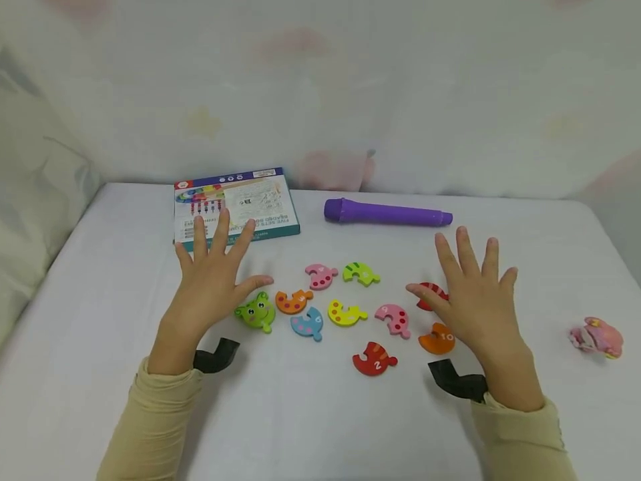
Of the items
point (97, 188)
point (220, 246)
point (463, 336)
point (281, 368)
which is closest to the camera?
point (463, 336)

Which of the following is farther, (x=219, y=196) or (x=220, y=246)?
(x=219, y=196)

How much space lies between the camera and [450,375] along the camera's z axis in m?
0.38

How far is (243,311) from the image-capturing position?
48.7cm

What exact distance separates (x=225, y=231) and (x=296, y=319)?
0.630 ft

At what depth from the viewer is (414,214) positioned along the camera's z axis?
599 millimetres

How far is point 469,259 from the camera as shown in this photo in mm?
416

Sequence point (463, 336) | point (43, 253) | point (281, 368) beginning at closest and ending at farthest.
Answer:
point (463, 336), point (281, 368), point (43, 253)

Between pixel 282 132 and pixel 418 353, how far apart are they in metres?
0.46

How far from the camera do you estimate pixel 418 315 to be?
20.00 inches

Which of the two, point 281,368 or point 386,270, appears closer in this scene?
point 281,368

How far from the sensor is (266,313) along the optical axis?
48.8 cm

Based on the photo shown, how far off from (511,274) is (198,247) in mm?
401

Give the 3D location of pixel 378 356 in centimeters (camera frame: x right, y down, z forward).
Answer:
(8.3, 18.5, 45.9)

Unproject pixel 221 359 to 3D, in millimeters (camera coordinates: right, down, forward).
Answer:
(-123, 163, 379)

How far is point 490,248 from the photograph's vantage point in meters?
0.43

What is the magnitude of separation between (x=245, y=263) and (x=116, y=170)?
0.36 meters

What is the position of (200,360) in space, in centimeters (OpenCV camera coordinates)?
(-14.6, 16.1, 36.8)

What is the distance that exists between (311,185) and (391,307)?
331 millimetres

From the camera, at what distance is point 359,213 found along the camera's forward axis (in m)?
0.59

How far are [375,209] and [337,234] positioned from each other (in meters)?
0.09

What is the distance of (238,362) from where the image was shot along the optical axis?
0.44 m
